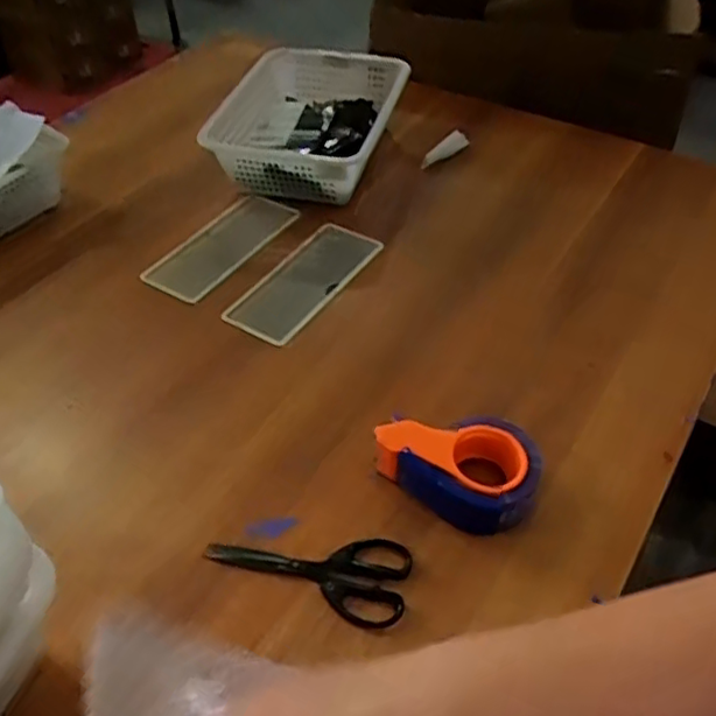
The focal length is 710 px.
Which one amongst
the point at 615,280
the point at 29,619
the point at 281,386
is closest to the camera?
the point at 29,619

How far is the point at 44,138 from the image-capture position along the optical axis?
3.497 feet

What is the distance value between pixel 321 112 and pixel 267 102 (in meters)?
0.113

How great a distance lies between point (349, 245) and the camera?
1.057 meters

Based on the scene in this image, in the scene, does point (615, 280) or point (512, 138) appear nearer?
point (512, 138)

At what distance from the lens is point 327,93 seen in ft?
4.055

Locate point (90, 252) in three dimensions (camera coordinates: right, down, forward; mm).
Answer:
(-381, -150, 1008)

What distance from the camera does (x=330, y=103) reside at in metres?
1.207

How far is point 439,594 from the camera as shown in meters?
0.665

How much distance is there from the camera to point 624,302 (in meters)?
1.495

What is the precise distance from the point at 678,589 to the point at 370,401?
2.122ft

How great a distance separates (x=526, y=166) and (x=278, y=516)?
0.762 metres

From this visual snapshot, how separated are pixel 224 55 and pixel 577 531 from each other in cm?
114.9

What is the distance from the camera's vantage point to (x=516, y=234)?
1322 millimetres

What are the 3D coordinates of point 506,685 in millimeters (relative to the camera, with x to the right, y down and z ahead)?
(68, 150, 326)

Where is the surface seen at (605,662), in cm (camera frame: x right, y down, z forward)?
(11.7, 14.4, 33.5)

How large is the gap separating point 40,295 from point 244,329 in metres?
0.309

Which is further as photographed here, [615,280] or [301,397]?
[615,280]

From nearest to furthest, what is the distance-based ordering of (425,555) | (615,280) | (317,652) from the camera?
(317,652), (425,555), (615,280)

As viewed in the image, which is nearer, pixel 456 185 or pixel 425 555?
pixel 425 555

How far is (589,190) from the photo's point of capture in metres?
1.189

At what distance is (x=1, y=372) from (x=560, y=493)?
734 millimetres

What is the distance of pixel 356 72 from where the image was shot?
1.198 meters
